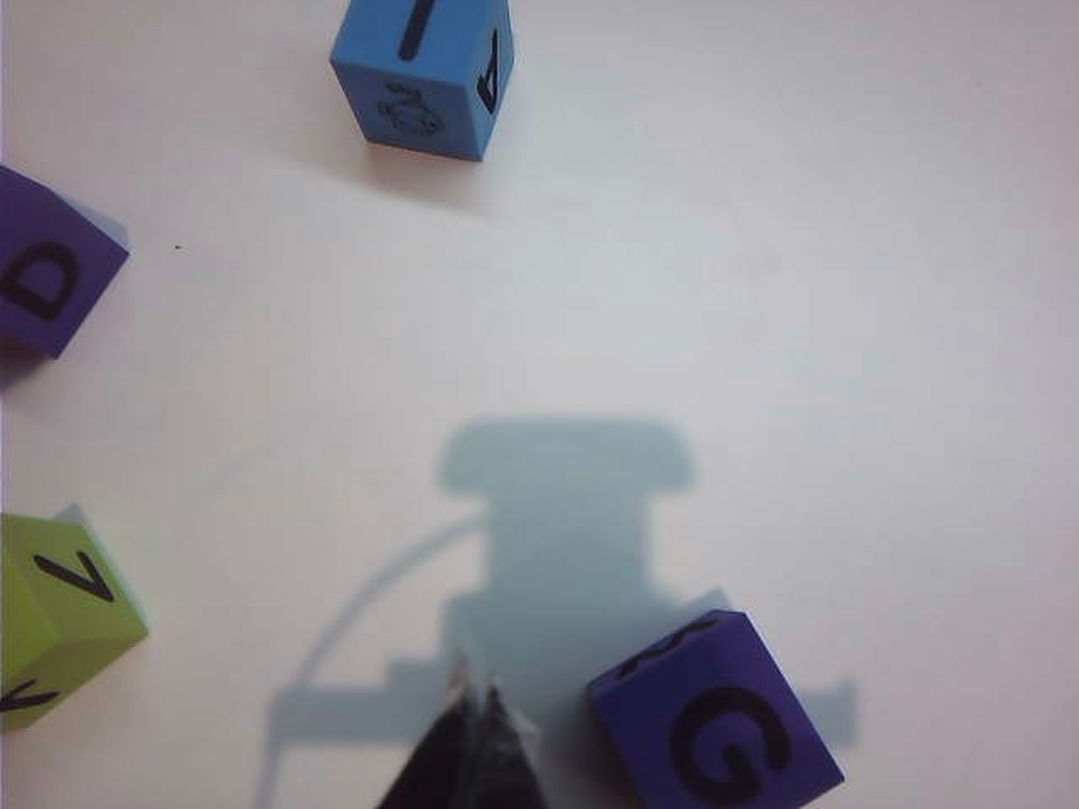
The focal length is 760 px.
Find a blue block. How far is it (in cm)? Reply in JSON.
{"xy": [422, 66], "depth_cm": 26.8}
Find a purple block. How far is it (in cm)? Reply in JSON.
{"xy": [58, 262], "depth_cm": 27.9}
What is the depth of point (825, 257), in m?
0.30
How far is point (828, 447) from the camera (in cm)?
28.0
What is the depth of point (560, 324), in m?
0.30
